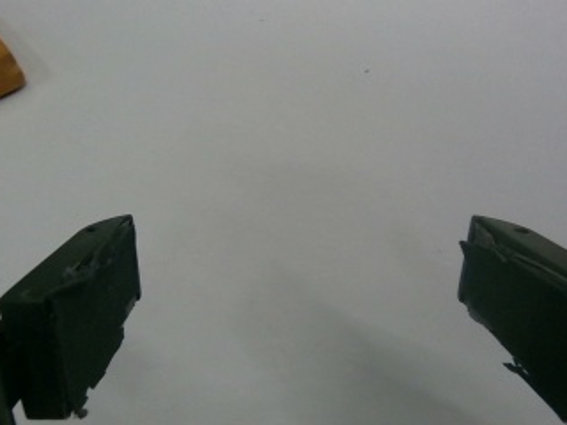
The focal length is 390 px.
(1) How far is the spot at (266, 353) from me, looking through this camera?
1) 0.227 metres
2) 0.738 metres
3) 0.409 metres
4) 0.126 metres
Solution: 4) 0.126 metres
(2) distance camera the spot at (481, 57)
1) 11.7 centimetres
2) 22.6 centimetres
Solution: 2) 22.6 centimetres
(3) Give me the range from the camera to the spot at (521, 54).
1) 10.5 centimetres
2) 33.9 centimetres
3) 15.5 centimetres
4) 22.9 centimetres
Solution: 4) 22.9 centimetres
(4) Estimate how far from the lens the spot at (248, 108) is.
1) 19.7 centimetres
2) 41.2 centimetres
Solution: 1) 19.7 centimetres
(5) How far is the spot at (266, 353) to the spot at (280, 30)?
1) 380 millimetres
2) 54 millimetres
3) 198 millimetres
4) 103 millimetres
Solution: 3) 198 millimetres
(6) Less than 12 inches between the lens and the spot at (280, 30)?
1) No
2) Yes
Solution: 2) Yes
